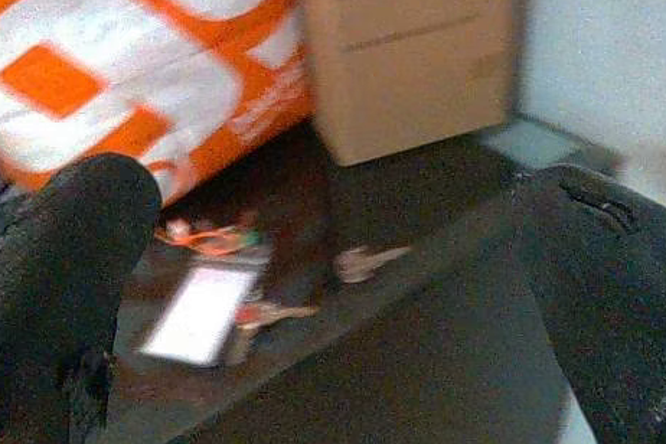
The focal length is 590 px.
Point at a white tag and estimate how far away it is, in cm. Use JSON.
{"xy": [189, 333], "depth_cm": 41.9}
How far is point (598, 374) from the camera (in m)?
0.07
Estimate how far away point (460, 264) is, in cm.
44.9
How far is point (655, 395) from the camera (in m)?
0.07
